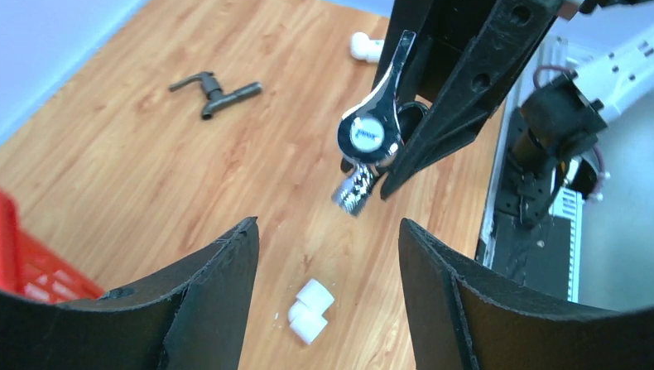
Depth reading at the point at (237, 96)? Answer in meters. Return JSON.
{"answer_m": 0.574}
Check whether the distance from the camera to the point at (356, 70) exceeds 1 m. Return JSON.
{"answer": false}
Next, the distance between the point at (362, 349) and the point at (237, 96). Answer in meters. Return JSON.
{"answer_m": 0.413}
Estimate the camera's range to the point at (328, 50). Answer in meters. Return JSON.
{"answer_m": 0.653}
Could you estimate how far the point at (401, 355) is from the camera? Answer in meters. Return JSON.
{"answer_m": 0.414}
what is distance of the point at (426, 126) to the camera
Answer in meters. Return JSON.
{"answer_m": 0.188}
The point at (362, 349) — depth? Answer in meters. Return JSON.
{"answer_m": 0.417}
